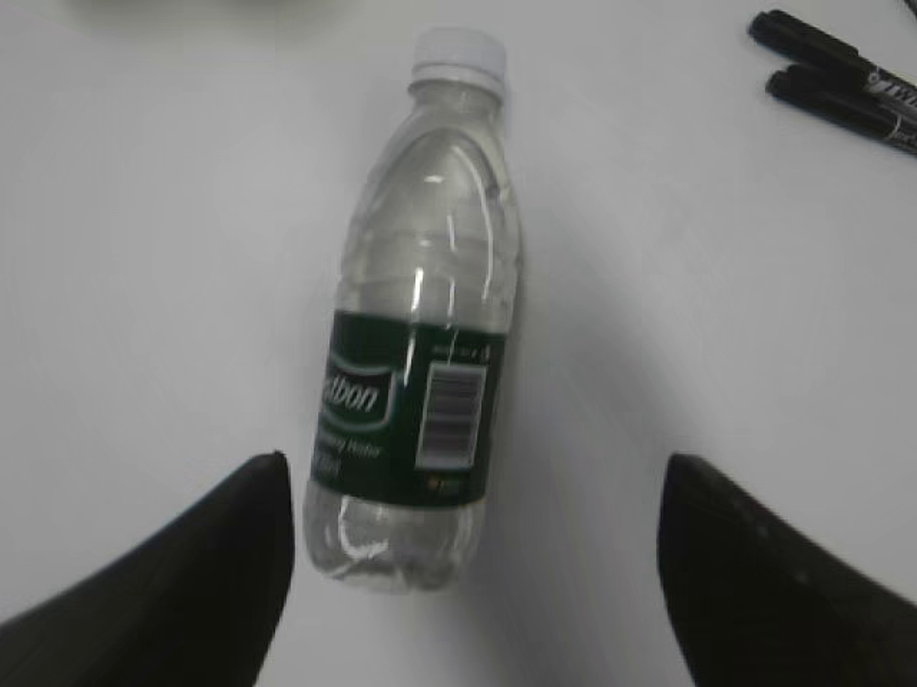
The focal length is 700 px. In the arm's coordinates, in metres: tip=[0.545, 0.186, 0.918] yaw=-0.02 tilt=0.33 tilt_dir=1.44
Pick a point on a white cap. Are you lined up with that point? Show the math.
White cap: pixel (466, 56)
Spot straight below the gripper: (457, 423)
Gap right in the image: about 0.003 m
Gap up in the image: about 0.119 m
Image right, in the arm's axes = (cos(yaw), sin(yaw)) = (cos(-0.02), sin(-0.02)) = (1.000, -0.020)
Image up, in the arm's axes = (-sin(yaw), cos(yaw)) = (0.020, 1.000)
Move = gap right * image right + gap up * image up = 0.003 * (1.000, -0.020) + 0.119 * (0.020, 1.000) = (0.005, 0.119) m
Target = tip + move = (0.545, 0.186) + (0.005, 0.119) = (0.550, 0.305) m
Distance to move = sqrt(0.005^2 + 0.119^2) = 0.119 m
Lined up (within 0.02 m)? 0.119 >= 0.02, so no
